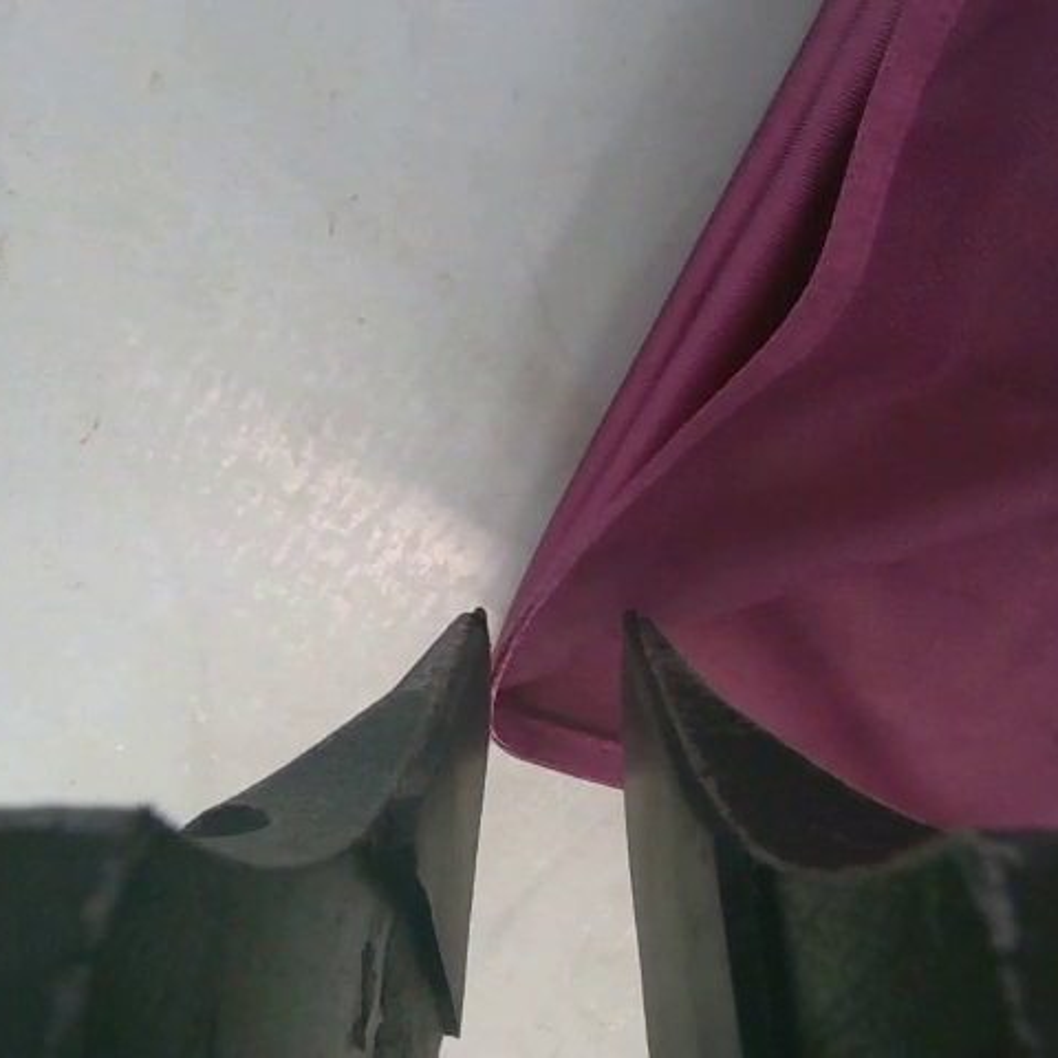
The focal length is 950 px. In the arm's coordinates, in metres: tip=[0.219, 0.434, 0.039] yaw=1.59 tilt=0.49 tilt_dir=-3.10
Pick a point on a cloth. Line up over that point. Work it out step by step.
Cloth: at (1032, 483)
Where the gripper would land: (554, 617)
Gap right in the image ≈ 0.079 m
Gap up in the image ≈ 0.020 m
Image right, in the arm's axes = (cos(yaw), sin(yaw)) = (cos(1.59), sin(1.59)) = (-0.019, 1.000)
Image up, in the arm's axes = (-sin(yaw), cos(yaw)) = (-1.000, -0.019)
Move = gap right · image right + gap up · image up = 0.079 · (-0.019, 1.000) + 0.020 · (-1.000, -0.019) = (-0.022, 0.079) m
New position = tip + move = (0.219, 0.434) + (-0.022, 0.079) = (0.197, 0.513) m
Distance to move = √((-0.022)² + 0.079²) = 0.082 m
Already lined up (within 0.02 m)? 0.082 ≥ 0.02, so no
